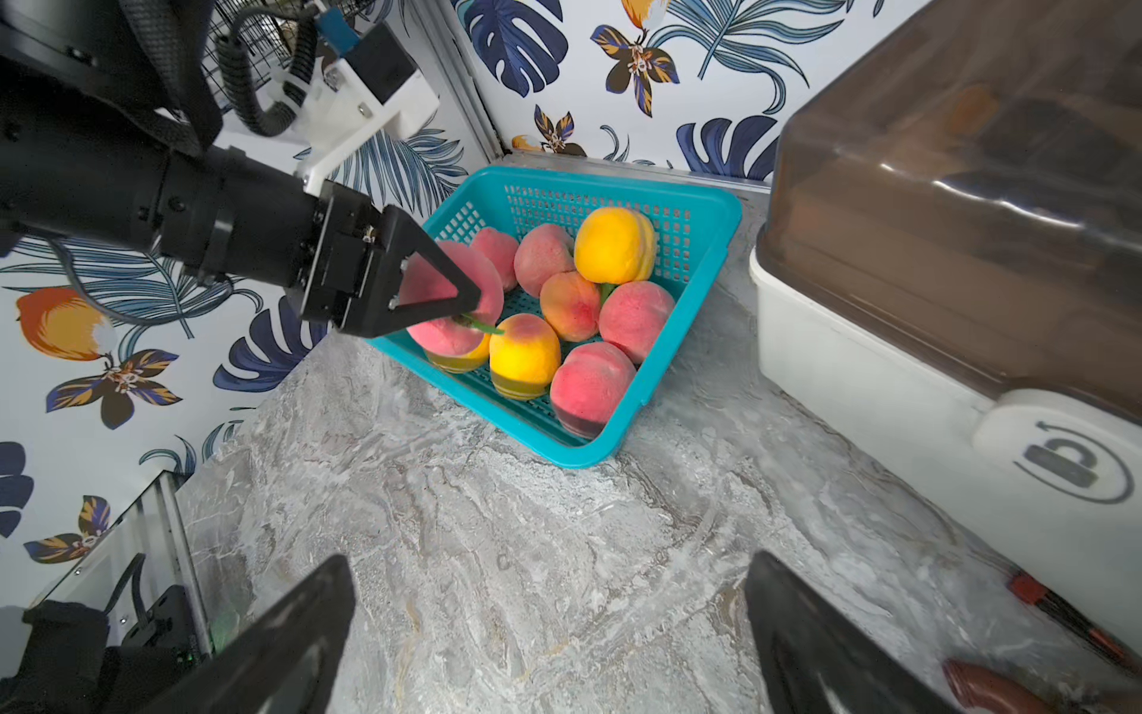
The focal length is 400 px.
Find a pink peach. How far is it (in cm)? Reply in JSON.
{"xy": [545, 259], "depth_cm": 44.0}
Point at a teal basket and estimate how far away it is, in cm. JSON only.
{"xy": [509, 199], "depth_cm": 52.6}
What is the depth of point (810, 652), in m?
0.074
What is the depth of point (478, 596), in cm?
34.1
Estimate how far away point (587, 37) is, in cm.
51.9
